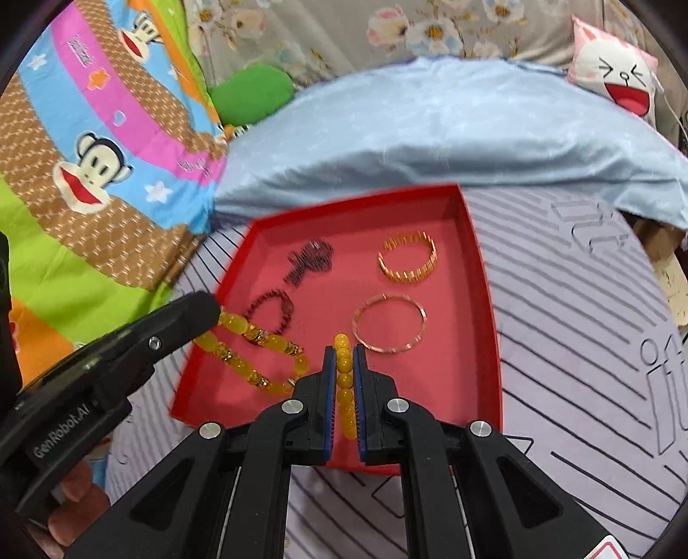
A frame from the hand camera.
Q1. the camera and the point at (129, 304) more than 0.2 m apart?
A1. yes

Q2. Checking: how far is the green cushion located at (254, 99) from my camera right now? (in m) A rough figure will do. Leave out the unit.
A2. 0.78

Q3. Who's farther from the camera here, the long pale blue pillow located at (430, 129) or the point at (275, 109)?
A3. point at (275, 109)

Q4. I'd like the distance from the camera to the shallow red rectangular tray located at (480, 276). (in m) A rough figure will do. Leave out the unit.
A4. 0.17

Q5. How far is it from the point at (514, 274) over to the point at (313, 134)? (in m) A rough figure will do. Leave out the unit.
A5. 0.47

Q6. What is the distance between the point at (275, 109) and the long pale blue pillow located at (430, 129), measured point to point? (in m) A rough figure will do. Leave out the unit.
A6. 0.76

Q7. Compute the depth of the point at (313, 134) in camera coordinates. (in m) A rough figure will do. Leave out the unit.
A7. 0.49

